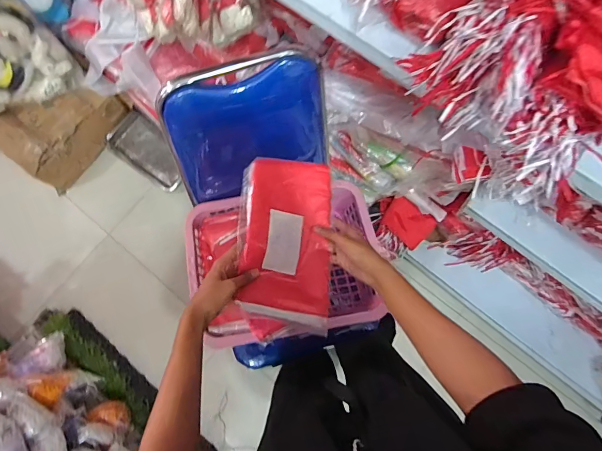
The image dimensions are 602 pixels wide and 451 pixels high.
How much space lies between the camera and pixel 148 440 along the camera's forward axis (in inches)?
16.28

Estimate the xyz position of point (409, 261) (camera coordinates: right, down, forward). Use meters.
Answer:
(0.357, 0.115, 1.302)

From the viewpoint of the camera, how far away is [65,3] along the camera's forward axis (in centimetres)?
116.2

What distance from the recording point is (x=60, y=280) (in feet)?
4.583

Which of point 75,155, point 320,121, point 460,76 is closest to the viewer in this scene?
point 460,76

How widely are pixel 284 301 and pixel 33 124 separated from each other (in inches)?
46.00

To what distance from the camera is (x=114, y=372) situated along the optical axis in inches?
48.78

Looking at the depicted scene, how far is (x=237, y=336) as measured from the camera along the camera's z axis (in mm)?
774

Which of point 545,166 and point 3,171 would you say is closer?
point 545,166

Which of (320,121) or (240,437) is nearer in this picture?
(320,121)

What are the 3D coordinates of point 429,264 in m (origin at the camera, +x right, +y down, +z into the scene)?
(0.420, 0.124, 1.300)

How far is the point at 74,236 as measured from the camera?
1446mm

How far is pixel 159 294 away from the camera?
149.8 centimetres

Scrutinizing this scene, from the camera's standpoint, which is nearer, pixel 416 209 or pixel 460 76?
pixel 460 76

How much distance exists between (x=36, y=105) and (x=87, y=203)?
0.401 meters

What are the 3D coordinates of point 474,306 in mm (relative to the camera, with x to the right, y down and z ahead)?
(551, 255, 1289)

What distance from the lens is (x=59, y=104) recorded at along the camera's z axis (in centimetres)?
117.5

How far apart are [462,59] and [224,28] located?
0.544 metres

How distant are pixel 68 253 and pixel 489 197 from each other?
1504mm

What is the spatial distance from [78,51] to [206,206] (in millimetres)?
914

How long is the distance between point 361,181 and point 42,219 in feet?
4.120

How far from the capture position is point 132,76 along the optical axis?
1.135 m

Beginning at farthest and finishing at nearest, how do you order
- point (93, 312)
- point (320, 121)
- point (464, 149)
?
point (93, 312)
point (464, 149)
point (320, 121)
